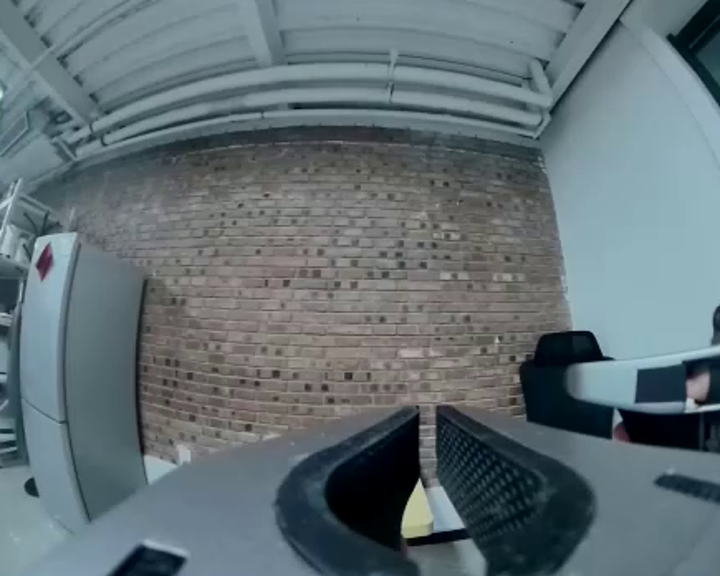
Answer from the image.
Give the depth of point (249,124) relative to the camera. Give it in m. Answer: 1.62m
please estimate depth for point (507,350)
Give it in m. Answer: 1.17m
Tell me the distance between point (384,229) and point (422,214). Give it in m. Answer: 0.24m
